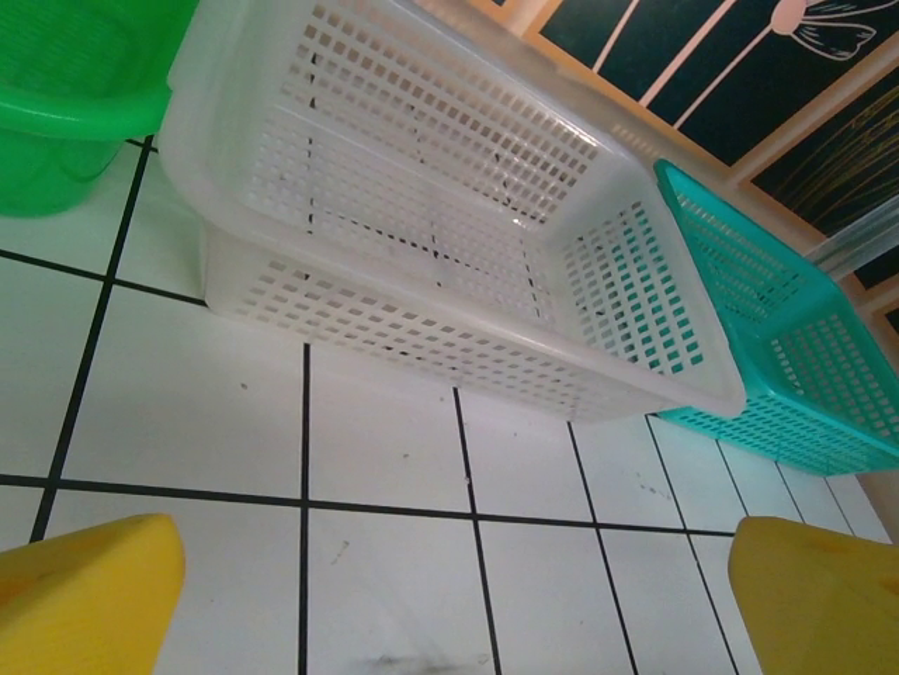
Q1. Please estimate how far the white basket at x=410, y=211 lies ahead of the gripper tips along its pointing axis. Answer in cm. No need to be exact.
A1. 35 cm more.

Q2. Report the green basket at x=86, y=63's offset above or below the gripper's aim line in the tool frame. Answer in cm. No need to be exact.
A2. Go 7 cm up.

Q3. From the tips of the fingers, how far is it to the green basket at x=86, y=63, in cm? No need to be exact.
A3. That's about 37 cm.

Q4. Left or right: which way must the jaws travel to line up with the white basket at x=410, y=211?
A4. Pretty sure it's left.

